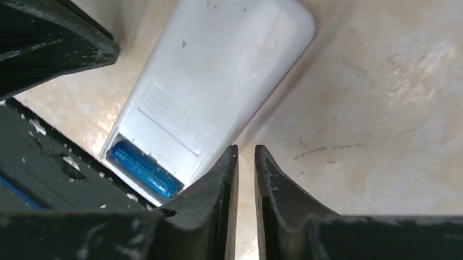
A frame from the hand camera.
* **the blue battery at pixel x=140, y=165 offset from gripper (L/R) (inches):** 2.3 to the left
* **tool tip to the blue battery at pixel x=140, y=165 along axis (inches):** 0.3
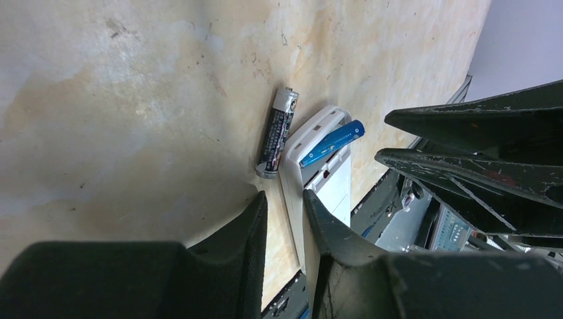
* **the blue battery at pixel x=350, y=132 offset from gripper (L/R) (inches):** 1.4 to the right
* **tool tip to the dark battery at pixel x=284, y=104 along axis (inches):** 0.8
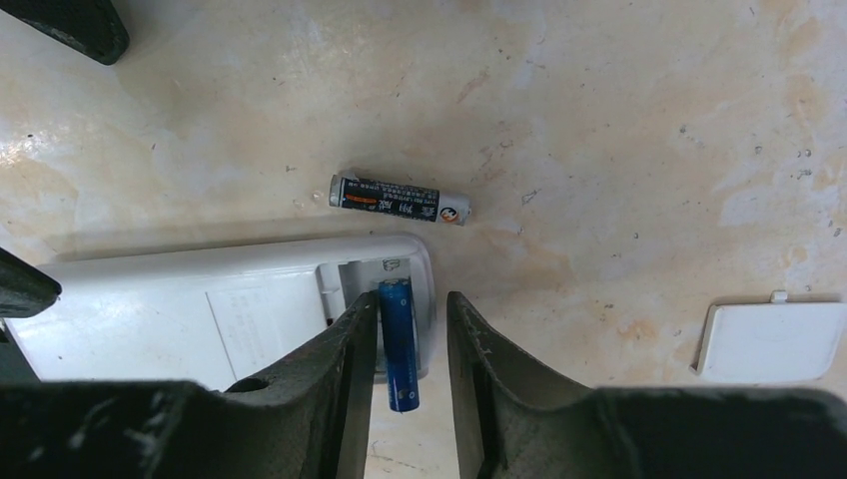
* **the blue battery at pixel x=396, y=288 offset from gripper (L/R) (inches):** 0.2 to the left
